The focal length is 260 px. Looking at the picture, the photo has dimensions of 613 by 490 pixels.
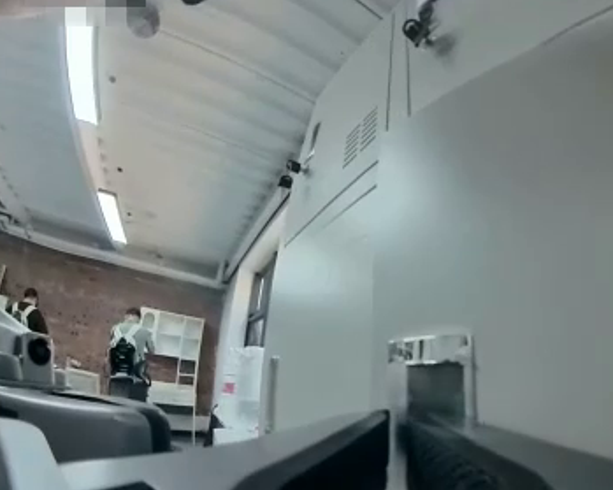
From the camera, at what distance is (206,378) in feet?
13.845

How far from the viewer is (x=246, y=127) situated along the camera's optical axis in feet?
7.106

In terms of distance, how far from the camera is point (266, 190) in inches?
114.03

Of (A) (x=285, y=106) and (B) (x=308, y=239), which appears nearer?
(B) (x=308, y=239)

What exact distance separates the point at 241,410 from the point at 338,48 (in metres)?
2.096

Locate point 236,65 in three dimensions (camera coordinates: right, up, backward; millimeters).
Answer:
(-523, 1167, -1696)

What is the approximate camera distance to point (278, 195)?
103.72 inches

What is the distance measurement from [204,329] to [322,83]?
13.600 feet

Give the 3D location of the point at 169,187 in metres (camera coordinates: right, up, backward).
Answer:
(-1.520, 0.641, -3.006)

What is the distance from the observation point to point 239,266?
425.3cm

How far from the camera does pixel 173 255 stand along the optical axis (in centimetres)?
475.7

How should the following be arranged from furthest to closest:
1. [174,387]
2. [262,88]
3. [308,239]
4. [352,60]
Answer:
[174,387] > [262,88] > [352,60] > [308,239]

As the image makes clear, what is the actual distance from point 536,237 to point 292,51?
1.901 meters

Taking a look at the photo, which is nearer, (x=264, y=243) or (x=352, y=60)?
(x=352, y=60)

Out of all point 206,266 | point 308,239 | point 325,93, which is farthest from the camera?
point 206,266

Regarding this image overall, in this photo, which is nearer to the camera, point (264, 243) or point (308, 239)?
point (308, 239)

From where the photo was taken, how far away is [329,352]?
220mm

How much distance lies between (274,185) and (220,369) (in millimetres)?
2985

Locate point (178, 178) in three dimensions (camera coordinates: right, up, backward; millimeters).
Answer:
(-1350, 694, -2853)

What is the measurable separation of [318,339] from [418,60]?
0.311 m

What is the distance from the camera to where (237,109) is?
2024 mm

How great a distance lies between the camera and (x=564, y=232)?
81 millimetres

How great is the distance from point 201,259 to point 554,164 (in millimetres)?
5080
